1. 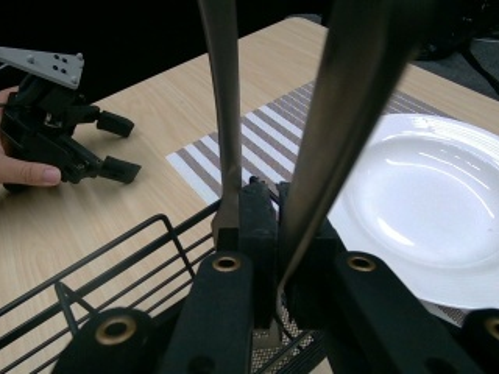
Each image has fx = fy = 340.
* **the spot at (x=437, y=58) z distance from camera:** 160.5 centimetres.
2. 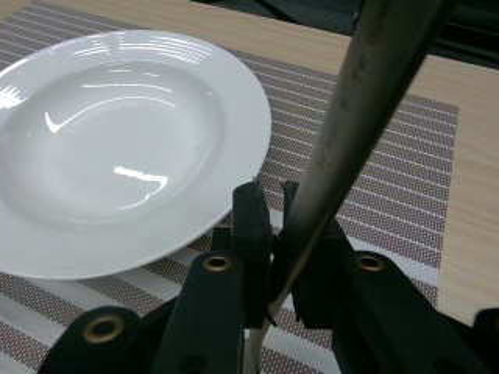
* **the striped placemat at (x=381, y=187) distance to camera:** 23.2 centimetres.
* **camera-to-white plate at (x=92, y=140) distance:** 24.4 centimetres.
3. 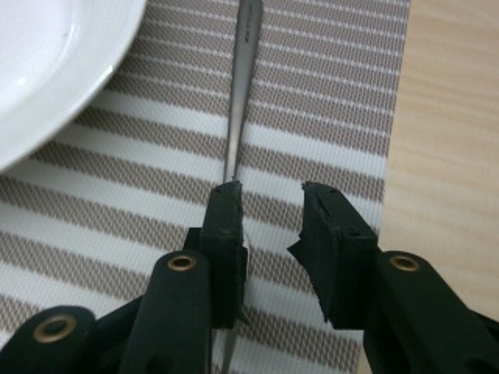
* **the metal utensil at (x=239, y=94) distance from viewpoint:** 16.5 centimetres.
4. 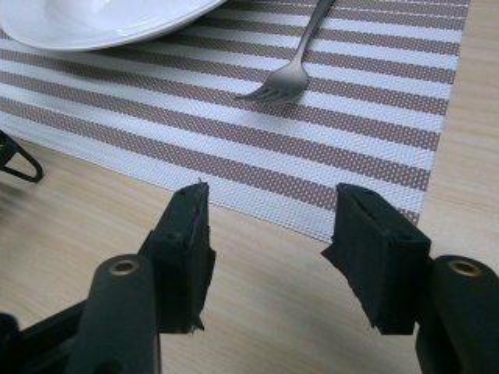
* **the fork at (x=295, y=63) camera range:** 20.0 centimetres.
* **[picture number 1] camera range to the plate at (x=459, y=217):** 30.8 centimetres.
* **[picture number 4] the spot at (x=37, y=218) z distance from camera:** 17.5 centimetres.
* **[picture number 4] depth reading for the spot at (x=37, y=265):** 16.0 centimetres.
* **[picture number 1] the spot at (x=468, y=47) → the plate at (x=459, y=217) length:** 168.4 centimetres.
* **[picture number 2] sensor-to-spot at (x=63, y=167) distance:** 23.1 centimetres.
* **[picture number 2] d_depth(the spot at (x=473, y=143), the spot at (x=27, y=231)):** 7.5 centimetres.
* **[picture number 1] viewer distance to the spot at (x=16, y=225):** 34.8 centimetres.
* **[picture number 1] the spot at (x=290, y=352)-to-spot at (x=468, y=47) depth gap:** 137.0 centimetres.
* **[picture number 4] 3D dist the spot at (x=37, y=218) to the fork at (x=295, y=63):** 16.7 centimetres.
